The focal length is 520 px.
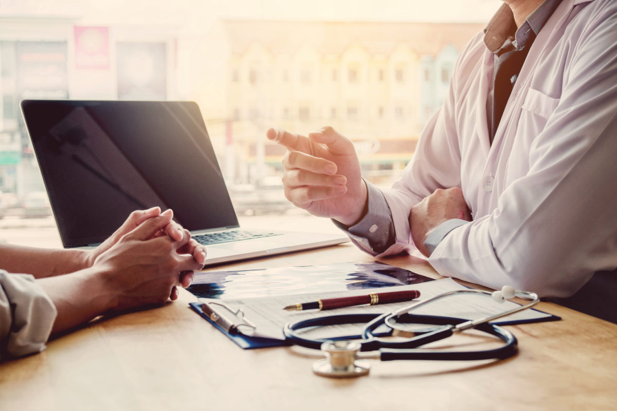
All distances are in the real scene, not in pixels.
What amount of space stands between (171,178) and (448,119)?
708mm

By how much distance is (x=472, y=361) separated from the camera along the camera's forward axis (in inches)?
19.1

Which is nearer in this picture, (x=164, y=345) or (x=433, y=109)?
(x=164, y=345)

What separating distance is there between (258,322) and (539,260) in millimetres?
420

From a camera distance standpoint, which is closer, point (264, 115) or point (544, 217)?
point (544, 217)

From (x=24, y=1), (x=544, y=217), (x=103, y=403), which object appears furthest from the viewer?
(x=24, y=1)

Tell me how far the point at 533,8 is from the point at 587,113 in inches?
17.8

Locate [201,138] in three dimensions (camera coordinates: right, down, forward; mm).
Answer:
(-283, -177, 1368)

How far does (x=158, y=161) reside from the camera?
1.29 metres

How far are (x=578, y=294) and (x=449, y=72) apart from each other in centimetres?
202

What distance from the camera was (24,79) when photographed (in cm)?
210

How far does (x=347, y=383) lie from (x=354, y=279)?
0.40 metres

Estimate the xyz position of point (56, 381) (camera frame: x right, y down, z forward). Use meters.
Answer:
(-0.22, 0.16, 0.46)

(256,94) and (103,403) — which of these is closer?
(103,403)

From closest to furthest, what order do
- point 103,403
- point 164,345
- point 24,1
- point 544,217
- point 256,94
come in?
point 103,403 → point 164,345 → point 544,217 → point 24,1 → point 256,94

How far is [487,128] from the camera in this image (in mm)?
1102

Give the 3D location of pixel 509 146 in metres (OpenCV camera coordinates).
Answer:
(0.39, -0.11, 1.00)

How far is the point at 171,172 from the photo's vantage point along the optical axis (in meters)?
1.30

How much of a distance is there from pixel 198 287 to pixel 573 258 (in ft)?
1.83

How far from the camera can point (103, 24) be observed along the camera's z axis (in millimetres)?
2139

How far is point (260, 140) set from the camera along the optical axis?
2.42 metres

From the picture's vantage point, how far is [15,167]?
6.76ft

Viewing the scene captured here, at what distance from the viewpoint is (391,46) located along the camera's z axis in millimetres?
2559
